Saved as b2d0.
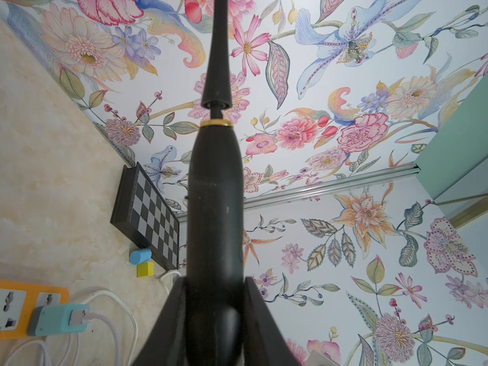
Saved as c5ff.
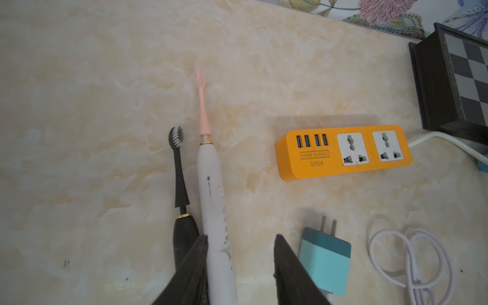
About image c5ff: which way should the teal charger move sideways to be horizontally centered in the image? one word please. Left.
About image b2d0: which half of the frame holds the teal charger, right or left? Left.
